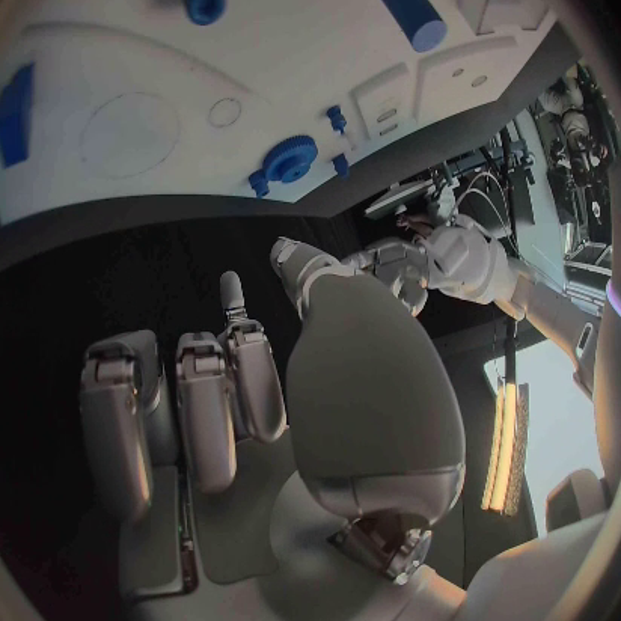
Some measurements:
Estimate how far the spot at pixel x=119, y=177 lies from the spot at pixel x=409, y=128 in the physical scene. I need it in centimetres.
About 33 centimetres.
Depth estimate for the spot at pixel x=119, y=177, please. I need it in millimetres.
About 92 millimetres.
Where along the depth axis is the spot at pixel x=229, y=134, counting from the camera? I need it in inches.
About 5 inches.
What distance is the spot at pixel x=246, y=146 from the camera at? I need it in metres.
About 0.16 metres.
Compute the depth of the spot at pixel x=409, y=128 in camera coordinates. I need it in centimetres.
About 23 centimetres.
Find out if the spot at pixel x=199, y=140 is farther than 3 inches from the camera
Yes.
